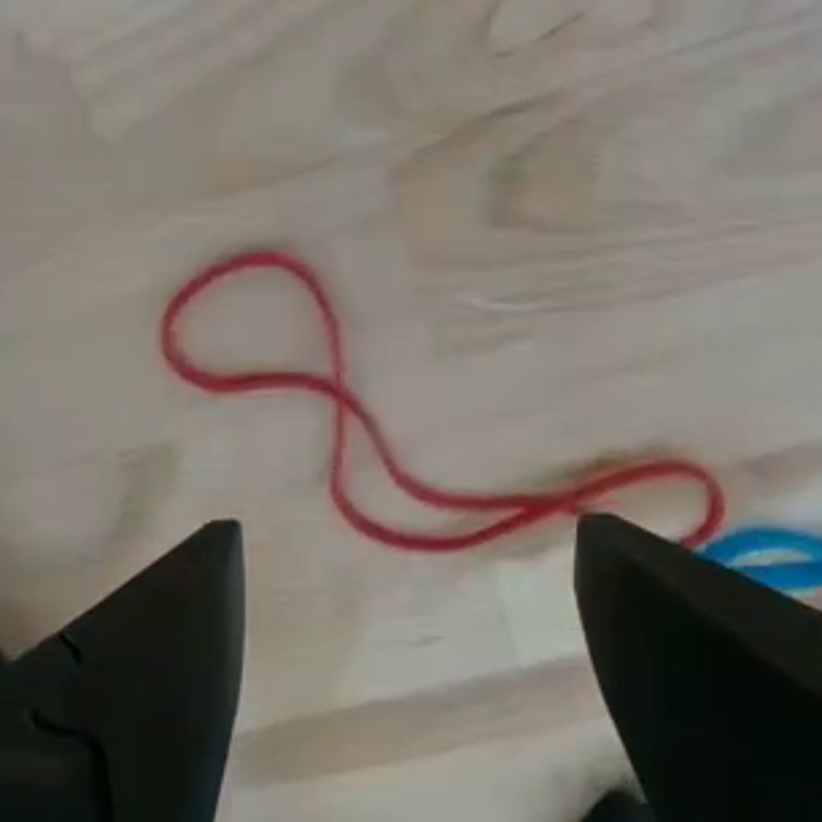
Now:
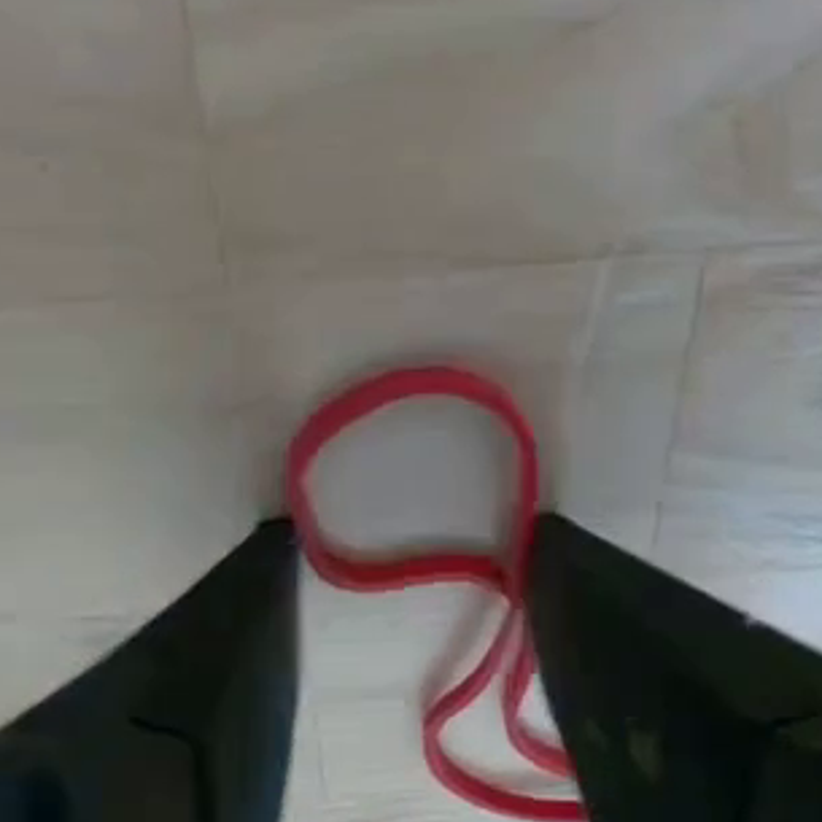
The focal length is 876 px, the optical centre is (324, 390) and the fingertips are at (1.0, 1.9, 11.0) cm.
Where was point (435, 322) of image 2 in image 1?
[240, 224]
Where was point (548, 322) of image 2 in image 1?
[306, 209]
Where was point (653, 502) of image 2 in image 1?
[414, 307]
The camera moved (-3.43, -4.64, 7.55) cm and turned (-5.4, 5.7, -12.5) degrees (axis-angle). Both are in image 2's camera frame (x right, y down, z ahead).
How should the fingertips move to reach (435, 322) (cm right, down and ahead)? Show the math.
Same point in image 1: (240, 224)
Lens distortion: small
With the camera's turn undone = (240, 224) rotated by (5.4, -5.7, 12.5) degrees = (197, 110)
Shift in x = 197 - 435 = -238 px
Pixels from centre = 197 - 324 = -127 px
Depth = (focal length * move right - pixels from centre * move ahead) / shift = (876 * (-3.43) - (-127) * 7.55) / (-238) = (-3004.68 - (-958.85)) / (-238) = -2045.83 / (-238) = 8.6 cm
Right of the camera = (x - centre x) * depth / focal length = (435 - 324) * 8.6 / 876 = 1.1 cm
Down from the camera = (y - centre y) * depth / focal length = (322 - 390) * 8.6 / 876 = -0.7 cm
Offset = (right, down, depth) - fingertips = (1.1, -0.7, 8.6) - (1.0, 1.9, 11.0) = (0.1, -2.6, -2.4) cm
Is that point where the fingertips would close? no
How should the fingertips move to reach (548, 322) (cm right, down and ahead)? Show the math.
Same point in image 1: (306, 209)
Lens distortion: small
With the camera's turn undone = (306, 209) rotated by (5.4, -5.7, 12.5) degrees = (268, 111)
Shift in x = 268 - 548 = -280 px
Pixels from centre = 268 - 324 = -56 px
Depth = (focal length * move right - pixels from centre * move ahead) / shift = (876 * (-3.43) - (-56) * 7.55) / (-280) = (-3004.68 - (-422.8)) / (-280) = -2581.88 / (-280) = 9.2 cm
Right of the camera = (x - centre x) * depth / focal length = (548 - 324) * 9.2 / 876 = 2.4 cm
Down from the camera = (y - centre y) * depth / focal length = (322 - 390) * 9.2 / 876 = -0.7 cm
Offset = (right, down, depth) - fingertips = (2.4, -0.7, 9.2) - (1.0, 1.9, 11.0) = (1.4, -2.6, -1.8) cm
Is that point where the fingertips would close? no
